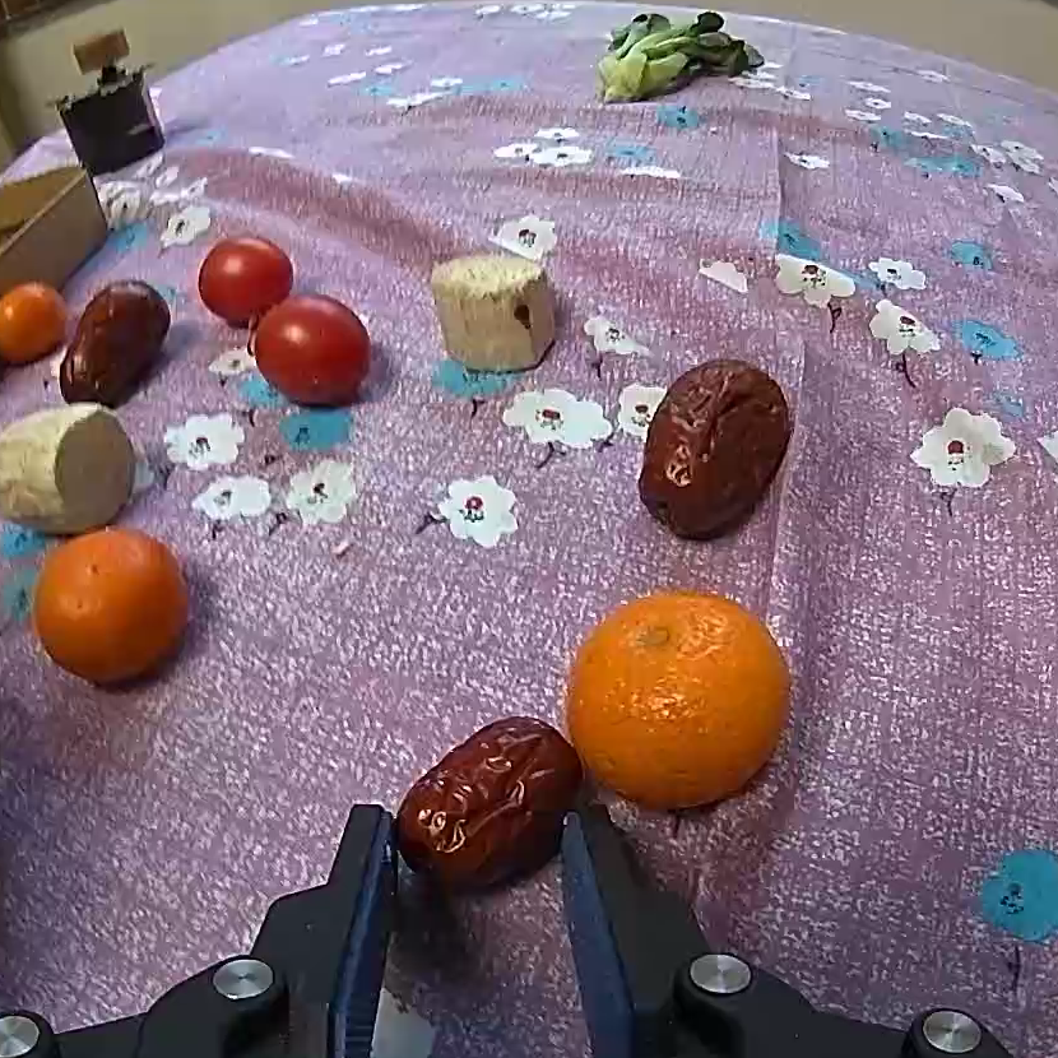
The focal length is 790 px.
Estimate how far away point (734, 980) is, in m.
0.08
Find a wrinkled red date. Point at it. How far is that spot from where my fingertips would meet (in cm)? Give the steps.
Where the fingertips would meet: pixel (479, 843), depth ~ 12.9 cm
Wrinkled red date: pixel (488, 798), depth ~ 11.9 cm
Ahead = object depth - fingertip depth = 11.9 - 12.9 = -1.0 cm
Right of the fingertips ~ 0.1 cm
Down from the fingertips ~ -1.0 cm
Distance = sqrt(ahead**2 + right**2 + down**2) = sqrt((-1.0)**2 + 0.1**2 + (-1.0)**2) = 1.4 cm
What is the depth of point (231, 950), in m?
0.12
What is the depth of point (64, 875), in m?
0.13
